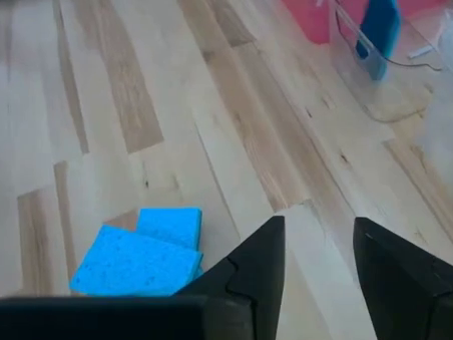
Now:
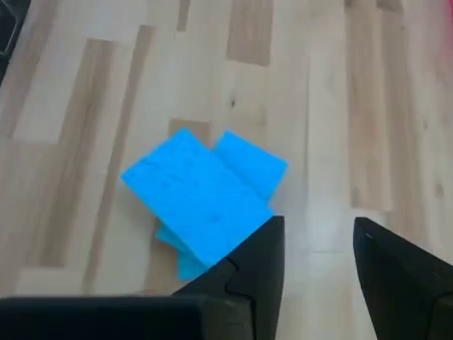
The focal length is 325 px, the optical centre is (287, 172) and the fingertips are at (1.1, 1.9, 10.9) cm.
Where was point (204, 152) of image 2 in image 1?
[130, 235]
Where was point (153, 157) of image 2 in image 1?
[89, 260]
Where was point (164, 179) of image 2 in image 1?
[103, 270]
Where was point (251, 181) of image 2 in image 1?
[172, 237]
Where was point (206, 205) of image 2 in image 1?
[142, 274]
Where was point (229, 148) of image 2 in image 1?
[148, 222]
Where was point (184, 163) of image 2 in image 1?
[116, 252]
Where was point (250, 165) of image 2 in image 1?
[169, 226]
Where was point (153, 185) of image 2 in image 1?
[96, 279]
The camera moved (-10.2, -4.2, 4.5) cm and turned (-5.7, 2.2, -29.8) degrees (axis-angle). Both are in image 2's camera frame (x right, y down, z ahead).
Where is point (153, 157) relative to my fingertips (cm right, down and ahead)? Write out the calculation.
In image 1: (89, 260)
Lens distortion: small
Without the rotation = (89, 260) rotated by (5.7, -2.2, 29.8) degrees = (63, 115)
Shift in x = 63 - 153 = -90 px
Pixels from centre = 63 - 287 = -224 px
Depth = (focal length · move right - pixels from centre · move ahead) / shift = (325 · (-10.2) - (-224) · 4.5) / (-90) = (-3315 - (-1008)) / (-90) = -2307 / (-90) = 25.6 cm
Right of the camera = (x - centre x) · depth / focal length = (153 - 287) · 25.6 / 325 = -10.6 cm
Down from the camera = (y - centre y) · depth / focal length = (157 - 172) · 25.6 / 325 = -1.2 cm
Offset = (right, down, depth) - fingertips = (-10.6, -1.2, 25.6) - (1.1, 1.9, 10.9) = (-11.7, -3.1, 14.7) cm
Would the fingertips close on that exact spot? no
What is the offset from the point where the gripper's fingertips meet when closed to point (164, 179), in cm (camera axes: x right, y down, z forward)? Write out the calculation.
In image 1: (103, 270)
Lens distortion: small
Without the rotation = (103, 270) rotated by (5.7, -2.2, 29.8) degrees = (72, 131)
Shift in x = 72 - 164 = -92 px
Pixels from centre = 72 - 287 = -215 px
Depth = (focal length · move right - pixels from centre · move ahead) / shift = (325 · (-10.2) - (-215) · 4.5) / (-92) = (-3315 - (-967.5)) / (-92) = -2347.5 / (-92) = 25.5 cm
Right of the camera = (x - centre x) · depth / focal length = (164 - 287) · 25.5 / 325 = -9.7 cm
Down from the camera = (y - centre y) · depth / focal length = (179 - 172) · 25.5 / 325 = 0.5 cm
Offset = (right, down, depth) - fingertips = (-9.7, 0.5, 25.5) - (1.1, 1.9, 10.9) = (-10.8, -1.4, 14.6) cm
Would the fingertips close on that exact spot? no
